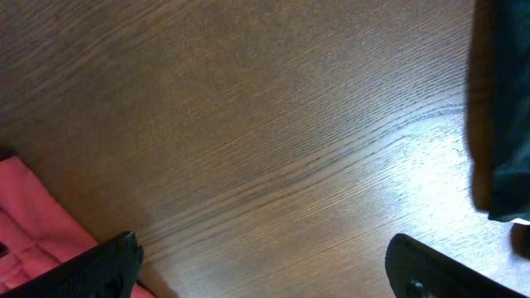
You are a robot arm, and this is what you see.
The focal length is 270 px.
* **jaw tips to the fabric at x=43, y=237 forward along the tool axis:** 8.7 cm.
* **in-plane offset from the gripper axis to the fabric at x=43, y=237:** 17.2 cm left / 7.8 cm down.
